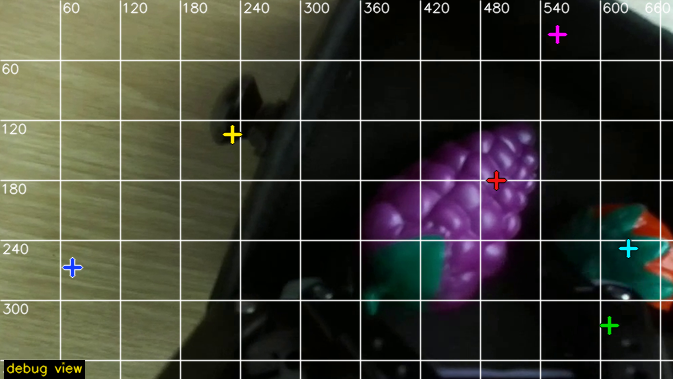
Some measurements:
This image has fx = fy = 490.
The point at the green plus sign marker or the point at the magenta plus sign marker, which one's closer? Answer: The point at the green plus sign marker
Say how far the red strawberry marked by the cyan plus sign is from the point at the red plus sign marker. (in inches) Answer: 2.0 inches
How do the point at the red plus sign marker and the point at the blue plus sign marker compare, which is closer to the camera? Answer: The point at the red plus sign marker
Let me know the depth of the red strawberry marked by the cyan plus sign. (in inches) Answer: 6.5 inches
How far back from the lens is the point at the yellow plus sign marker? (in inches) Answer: 6.0 inches
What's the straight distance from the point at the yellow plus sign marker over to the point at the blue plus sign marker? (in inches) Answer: 3.8 inches
